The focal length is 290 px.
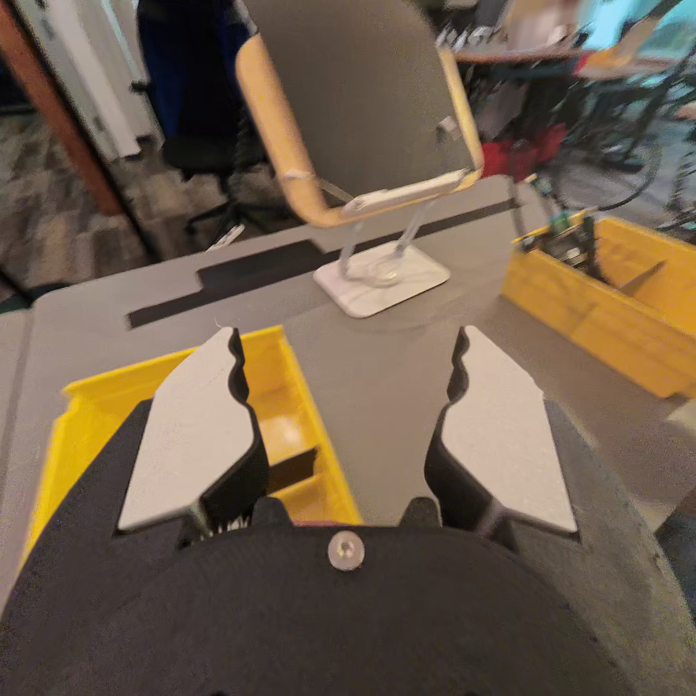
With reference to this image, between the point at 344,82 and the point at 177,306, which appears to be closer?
the point at 344,82

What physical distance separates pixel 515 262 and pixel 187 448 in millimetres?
541

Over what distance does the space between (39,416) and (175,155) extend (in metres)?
1.620

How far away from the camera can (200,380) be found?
3.59 inches

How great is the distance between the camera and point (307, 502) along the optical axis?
304 mm

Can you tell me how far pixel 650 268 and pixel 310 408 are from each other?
57.0 centimetres

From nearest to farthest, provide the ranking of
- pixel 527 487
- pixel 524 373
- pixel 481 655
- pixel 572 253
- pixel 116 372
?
pixel 481 655
pixel 527 487
pixel 524 373
pixel 116 372
pixel 572 253

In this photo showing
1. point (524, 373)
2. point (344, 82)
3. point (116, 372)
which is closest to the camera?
point (524, 373)

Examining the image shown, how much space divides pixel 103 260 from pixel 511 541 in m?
2.432

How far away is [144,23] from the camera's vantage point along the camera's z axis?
1.445m

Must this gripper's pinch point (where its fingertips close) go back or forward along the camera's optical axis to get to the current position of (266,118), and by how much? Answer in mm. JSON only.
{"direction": "forward", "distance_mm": 210}

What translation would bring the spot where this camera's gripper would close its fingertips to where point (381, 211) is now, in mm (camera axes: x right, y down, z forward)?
(47, -183, 270)

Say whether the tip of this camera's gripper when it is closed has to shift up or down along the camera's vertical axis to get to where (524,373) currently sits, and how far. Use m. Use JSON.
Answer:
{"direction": "down", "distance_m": 0.019}

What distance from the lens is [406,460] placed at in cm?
33.7

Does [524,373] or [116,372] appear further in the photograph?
[116,372]

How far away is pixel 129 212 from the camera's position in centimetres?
163.0

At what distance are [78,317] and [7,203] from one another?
3181 mm

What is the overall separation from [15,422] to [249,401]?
0.294m

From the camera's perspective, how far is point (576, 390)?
1.304ft

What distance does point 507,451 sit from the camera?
0.070 meters

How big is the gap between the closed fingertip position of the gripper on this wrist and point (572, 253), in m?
0.524

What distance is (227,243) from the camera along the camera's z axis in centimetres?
163.5

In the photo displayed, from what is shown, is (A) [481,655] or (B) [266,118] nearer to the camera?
(A) [481,655]

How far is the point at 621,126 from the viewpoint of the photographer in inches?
132.22

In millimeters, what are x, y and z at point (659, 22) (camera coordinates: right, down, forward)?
(2497, -2604, 2338)

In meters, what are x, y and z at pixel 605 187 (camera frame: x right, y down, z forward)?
(2.290, -1.425, 2.600)

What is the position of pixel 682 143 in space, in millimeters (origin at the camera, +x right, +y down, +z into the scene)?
(3935, -2408, 3436)
